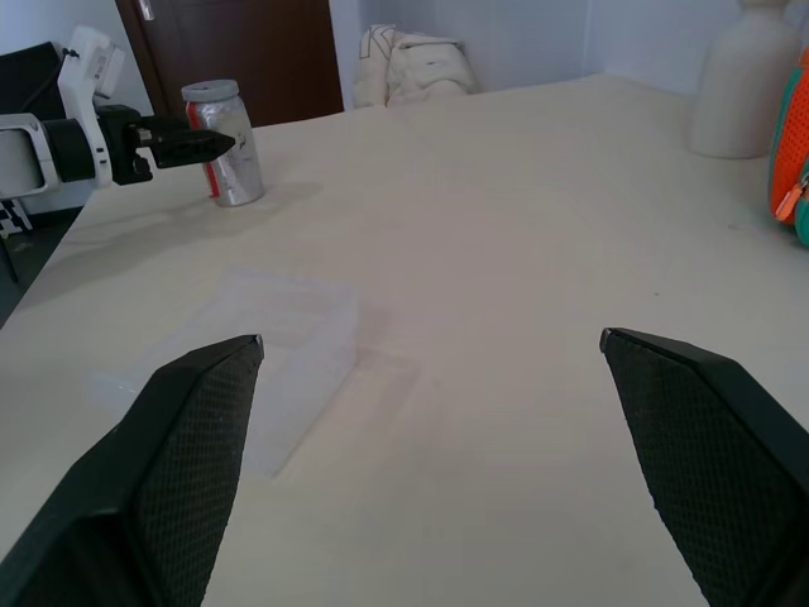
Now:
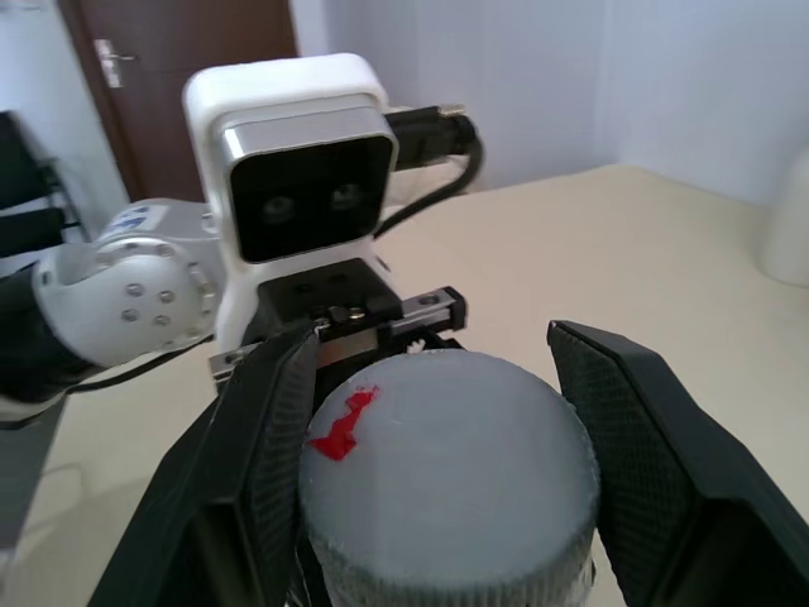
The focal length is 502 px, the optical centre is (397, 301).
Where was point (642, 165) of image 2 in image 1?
[623, 74]
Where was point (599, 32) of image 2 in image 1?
out of view
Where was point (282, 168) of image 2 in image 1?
out of view
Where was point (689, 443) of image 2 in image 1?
on the gripper
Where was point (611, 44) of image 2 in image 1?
out of view
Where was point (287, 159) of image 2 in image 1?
out of view
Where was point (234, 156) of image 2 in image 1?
out of view
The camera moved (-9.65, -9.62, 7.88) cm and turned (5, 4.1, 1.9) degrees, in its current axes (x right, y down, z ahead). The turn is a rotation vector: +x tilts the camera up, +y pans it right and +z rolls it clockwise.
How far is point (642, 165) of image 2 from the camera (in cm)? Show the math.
In image 1: (623, 74)
Lens distortion: small
Corrected for the turn = (623, 74) rotated by (-5, -4.1, -1.9) degrees = (568, 124)
Disparity in x = 568 - 642 = -74 px
Pixels from centre = 568 - 397 = 171 px
Depth = (focal length * move right - pixels from centre * move ahead) / disparity = (502 * (-9.65) - 171 * 7.88) / (-74) = (-4844.3 - 1347.48) / (-74) = -6191.78 / (-74) = 83.7 cm
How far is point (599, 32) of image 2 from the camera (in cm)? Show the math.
In image 1: out of view, so can't triangulate
Depth by eye ≈ 84.8 cm
